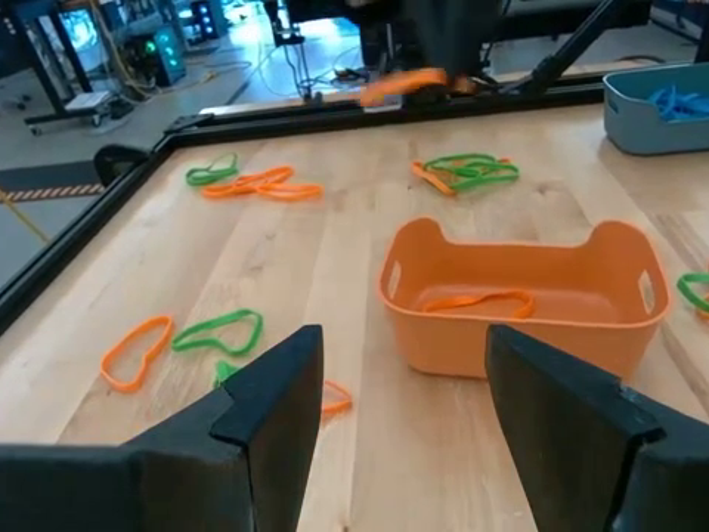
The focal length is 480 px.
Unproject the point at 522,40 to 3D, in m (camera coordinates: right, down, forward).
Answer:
(0.331, -0.444, 0.934)

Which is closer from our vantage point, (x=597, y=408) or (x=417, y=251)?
(x=597, y=408)

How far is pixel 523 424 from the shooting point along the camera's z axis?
87mm

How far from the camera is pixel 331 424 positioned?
10.88 inches

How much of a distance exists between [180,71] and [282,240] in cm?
480.3

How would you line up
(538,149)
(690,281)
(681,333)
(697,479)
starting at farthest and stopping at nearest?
(538,149)
(690,281)
(681,333)
(697,479)

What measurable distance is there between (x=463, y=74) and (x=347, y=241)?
19.6 cm

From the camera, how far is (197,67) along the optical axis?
4856 millimetres

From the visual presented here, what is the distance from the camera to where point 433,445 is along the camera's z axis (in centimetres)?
25.5

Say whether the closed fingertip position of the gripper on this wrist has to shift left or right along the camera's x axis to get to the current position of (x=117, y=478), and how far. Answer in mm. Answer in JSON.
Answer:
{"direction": "left", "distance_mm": 30}

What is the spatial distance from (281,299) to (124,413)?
0.439 ft

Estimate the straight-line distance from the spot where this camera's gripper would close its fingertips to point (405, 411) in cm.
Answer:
17.9

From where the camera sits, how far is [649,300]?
0.860ft

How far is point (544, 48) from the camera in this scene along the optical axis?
0.903 metres

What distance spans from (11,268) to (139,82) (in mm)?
2748

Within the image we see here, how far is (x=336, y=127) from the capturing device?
0.667m

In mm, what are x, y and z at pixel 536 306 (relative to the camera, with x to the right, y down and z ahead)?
(124, 28, 321)

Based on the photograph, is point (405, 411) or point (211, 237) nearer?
point (405, 411)

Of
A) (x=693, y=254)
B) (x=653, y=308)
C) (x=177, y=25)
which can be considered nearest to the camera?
(x=653, y=308)

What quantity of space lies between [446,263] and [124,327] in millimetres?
254

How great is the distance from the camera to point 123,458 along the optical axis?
0.035m

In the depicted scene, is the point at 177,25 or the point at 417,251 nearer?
the point at 417,251

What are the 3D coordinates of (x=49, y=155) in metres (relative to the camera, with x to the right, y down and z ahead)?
(-2.234, -0.806, 3.531)

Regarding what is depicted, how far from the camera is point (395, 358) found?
1.021 feet

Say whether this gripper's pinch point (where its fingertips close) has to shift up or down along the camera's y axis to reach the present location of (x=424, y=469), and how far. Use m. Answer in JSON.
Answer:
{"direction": "down", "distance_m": 0.085}

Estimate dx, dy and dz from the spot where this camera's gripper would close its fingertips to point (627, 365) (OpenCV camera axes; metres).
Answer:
(0.130, 0.032, 0.137)

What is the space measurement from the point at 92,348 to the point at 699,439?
15.43 inches
